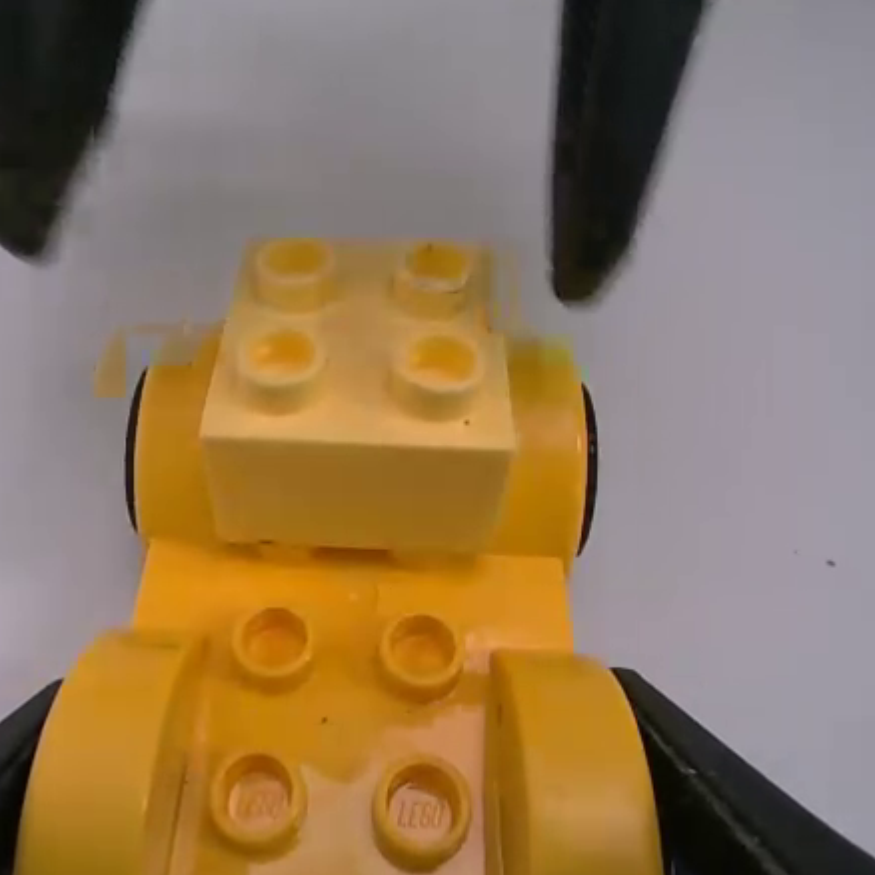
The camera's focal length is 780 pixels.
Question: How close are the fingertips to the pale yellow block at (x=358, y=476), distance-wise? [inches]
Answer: 1.3 inches

